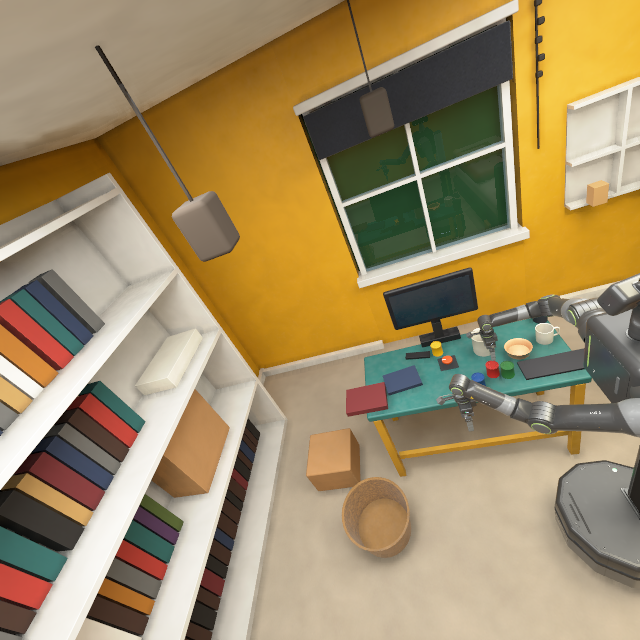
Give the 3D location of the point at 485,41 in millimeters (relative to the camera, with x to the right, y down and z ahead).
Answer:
(990, -1665, 2000)

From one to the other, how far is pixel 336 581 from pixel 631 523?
1611 millimetres

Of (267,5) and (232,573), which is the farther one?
(232,573)

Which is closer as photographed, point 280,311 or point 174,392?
point 174,392

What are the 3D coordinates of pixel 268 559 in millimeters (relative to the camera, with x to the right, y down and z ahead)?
(-361, 1681, 2347)

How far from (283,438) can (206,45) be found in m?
2.830

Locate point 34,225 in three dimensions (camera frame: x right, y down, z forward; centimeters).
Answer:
(-160.8, -53.2, 188.3)

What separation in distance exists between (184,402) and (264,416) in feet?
4.243

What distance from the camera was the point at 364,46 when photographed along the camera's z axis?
211.4cm

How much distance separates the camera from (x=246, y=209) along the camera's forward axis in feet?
9.202

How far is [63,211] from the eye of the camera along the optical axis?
2.073 m

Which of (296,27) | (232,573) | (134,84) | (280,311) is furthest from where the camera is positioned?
(280,311)

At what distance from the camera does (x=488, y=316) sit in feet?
5.654

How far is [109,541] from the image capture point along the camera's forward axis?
1.446 metres

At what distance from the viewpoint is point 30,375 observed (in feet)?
4.942

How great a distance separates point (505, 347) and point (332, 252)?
1.601 meters

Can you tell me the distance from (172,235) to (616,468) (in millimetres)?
3502

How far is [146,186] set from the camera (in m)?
2.745

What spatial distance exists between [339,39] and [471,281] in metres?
1.724

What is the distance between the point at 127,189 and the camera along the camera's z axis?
2.717 meters

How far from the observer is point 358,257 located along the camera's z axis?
3024 millimetres

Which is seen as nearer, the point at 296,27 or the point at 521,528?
the point at 521,528

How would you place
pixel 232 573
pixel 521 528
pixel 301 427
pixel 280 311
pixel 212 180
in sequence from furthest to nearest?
pixel 280 311
pixel 301 427
pixel 212 180
pixel 232 573
pixel 521 528
